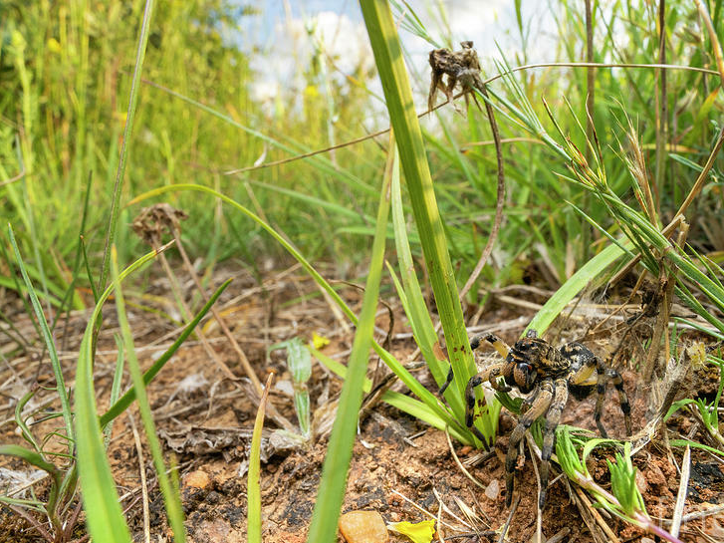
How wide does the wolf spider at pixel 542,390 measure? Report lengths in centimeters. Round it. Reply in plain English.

Something like 6 cm.

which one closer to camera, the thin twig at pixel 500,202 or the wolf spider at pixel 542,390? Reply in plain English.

That would be the wolf spider.

